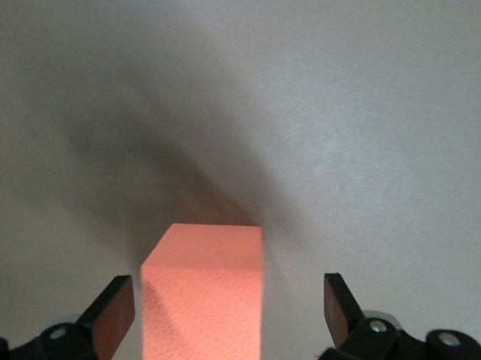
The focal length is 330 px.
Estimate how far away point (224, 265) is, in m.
0.155
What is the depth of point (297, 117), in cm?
20.3
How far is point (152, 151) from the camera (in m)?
0.205
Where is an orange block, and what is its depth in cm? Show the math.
Position in the image: (201, 275)
Endpoints: (142, 291), (261, 291)
Apparent span = 261 - 142 = 119 px
Actual span ≈ 5.6 cm
Depth = focal length · actual span / apparent span = 330 · 5.6 / 119 = 15.5 cm
